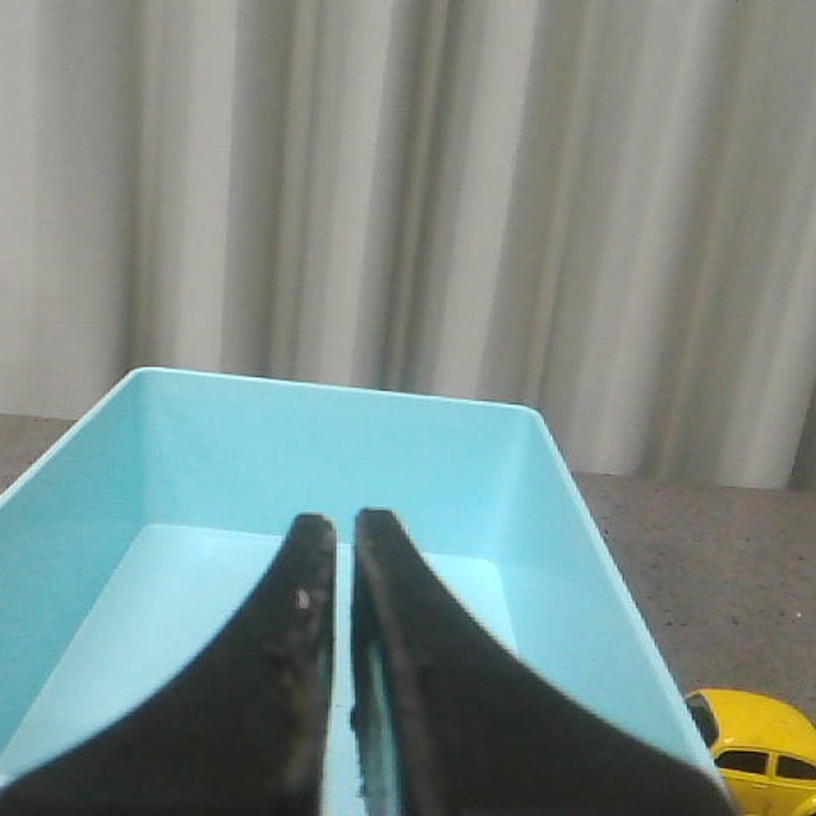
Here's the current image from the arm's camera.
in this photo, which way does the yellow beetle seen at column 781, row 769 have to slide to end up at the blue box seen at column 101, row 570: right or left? left
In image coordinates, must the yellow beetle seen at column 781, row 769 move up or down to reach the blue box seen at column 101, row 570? up
